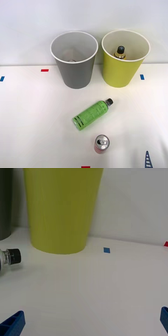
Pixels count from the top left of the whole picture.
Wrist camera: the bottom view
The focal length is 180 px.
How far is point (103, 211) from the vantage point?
24.02 inches

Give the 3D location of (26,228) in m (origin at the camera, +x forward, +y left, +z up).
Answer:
(0.628, 0.192, 0.078)

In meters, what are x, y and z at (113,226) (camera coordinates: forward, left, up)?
(0.631, -0.102, 0.086)

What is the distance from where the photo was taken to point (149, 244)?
64.0cm

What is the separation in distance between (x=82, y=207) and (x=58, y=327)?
0.281m

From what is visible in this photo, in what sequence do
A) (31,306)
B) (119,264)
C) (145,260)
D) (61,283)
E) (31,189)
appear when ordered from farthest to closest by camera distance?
(145,260) → (119,264) → (31,189) → (61,283) → (31,306)

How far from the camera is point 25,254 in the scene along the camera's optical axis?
45.9cm

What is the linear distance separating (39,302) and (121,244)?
37.2cm

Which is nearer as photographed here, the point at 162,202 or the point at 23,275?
the point at 23,275

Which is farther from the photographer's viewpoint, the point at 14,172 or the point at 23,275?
the point at 14,172

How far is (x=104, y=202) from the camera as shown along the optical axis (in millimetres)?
598

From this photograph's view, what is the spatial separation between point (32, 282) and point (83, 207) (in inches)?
8.32

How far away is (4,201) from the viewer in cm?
48.2

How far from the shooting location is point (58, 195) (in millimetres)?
410

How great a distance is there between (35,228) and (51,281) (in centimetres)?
16.6

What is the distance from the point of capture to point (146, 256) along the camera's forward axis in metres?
0.544

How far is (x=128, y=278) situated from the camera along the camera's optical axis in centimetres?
41.4
